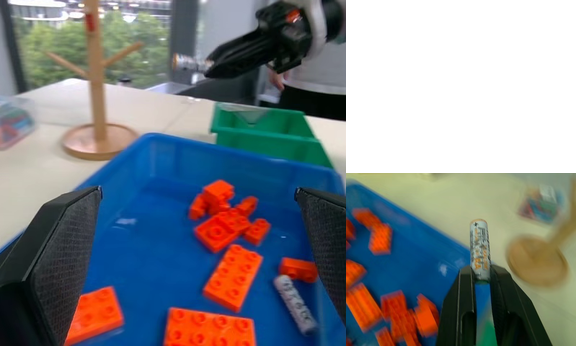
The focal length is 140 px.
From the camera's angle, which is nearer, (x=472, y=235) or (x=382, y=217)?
(x=472, y=235)

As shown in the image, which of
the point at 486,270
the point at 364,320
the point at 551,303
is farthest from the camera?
the point at 551,303

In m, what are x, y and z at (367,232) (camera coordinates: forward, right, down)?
(0.284, -0.186, -0.053)

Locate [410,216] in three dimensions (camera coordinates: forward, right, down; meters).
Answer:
(0.234, -0.081, -0.070)

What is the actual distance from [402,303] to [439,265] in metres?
0.086

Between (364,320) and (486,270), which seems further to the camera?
(364,320)

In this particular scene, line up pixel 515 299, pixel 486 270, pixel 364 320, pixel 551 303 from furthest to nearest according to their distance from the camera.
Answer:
pixel 551 303 → pixel 364 320 → pixel 486 270 → pixel 515 299

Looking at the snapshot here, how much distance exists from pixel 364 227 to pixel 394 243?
0.081 metres

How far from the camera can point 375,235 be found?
27.5cm

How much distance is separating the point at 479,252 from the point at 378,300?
0.614 feet

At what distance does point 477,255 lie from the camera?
0.325ft

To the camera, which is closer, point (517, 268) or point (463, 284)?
point (463, 284)

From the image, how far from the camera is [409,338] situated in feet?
0.588

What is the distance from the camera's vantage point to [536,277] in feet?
0.890

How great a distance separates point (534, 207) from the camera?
0.369 metres

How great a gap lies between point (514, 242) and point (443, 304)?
0.287m

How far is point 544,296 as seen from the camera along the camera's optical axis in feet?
0.835

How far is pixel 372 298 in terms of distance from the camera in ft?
0.672

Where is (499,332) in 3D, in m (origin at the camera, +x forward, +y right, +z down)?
(0.067, 0.019, 0.035)

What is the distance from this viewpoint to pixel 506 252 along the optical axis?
11.81 inches

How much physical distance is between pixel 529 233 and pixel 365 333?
1.223 feet

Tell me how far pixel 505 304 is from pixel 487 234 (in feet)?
0.219

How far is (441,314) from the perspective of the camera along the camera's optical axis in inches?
2.35
